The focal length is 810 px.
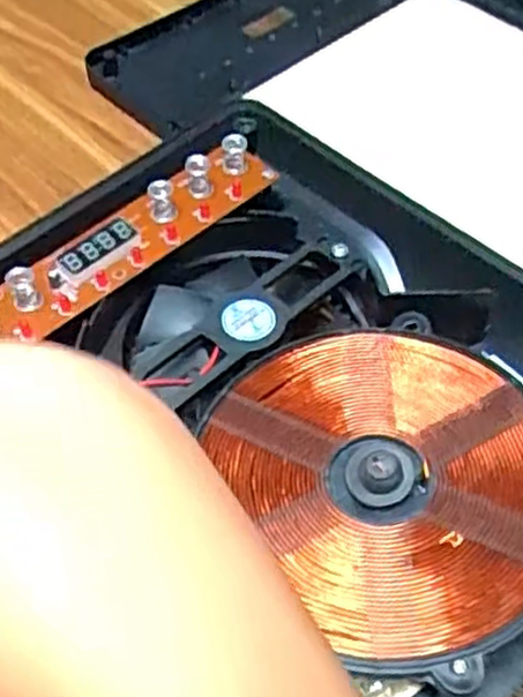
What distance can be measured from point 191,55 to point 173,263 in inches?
8.93

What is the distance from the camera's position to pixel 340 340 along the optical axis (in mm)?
369

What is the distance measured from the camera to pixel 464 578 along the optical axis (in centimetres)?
29.4

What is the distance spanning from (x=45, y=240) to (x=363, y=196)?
0.534 feet

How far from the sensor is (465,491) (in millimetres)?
317

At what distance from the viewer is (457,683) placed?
271 millimetres

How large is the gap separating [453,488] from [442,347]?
0.074 meters

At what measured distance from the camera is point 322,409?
0.343m

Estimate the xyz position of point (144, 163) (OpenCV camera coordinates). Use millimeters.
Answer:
(-58, -90, 431)

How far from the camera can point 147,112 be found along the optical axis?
56.7 cm

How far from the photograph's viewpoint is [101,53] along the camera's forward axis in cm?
56.8

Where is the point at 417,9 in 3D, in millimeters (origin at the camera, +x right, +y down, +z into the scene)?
(113, -237, 627)

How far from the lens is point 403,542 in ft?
0.998

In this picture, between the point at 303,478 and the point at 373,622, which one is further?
the point at 303,478

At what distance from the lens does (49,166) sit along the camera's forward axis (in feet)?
1.720

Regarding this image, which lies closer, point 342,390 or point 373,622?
point 373,622

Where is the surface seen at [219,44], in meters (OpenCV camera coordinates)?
(-0.027, -0.200, 0.589)

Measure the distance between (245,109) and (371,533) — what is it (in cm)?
25.8

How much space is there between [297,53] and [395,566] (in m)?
0.395

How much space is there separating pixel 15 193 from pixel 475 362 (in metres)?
0.297
